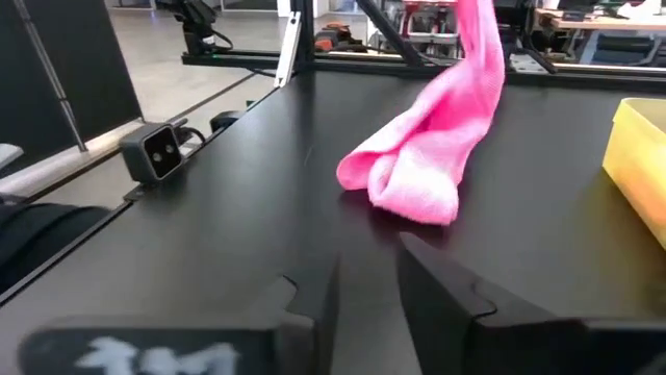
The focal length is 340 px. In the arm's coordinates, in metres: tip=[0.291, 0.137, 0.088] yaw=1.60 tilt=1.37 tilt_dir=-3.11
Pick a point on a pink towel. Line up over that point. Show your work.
Pink towel: pixel (406, 165)
Spot straight below the gripper: below the picture
Offset right in the picture ≈ 0.048 m
Offset up in the picture ≈ 0.169 m
Picture right, in the arm's axes = (cos(yaw), sin(yaw)) = (cos(1.60), sin(1.60)) = (-0.029, 1.000)
Picture up, in the arm's axes = (-sin(yaw), cos(yaw)) = (-1.000, -0.029)
Move = offset right · picture right + offset up · picture up = 0.048 · (-0.029, 1.000) + 0.169 · (-1.000, -0.029) = (-0.170, 0.043) m
Target = tip + move = (0.291, 0.137) + (-0.170, 0.043) = (0.121, 0.180) m
Distance to move = √((-0.170)² + 0.043²) = 0.175 m
Lined up already (within 0.02 m)? 0.175 ≥ 0.02, so no
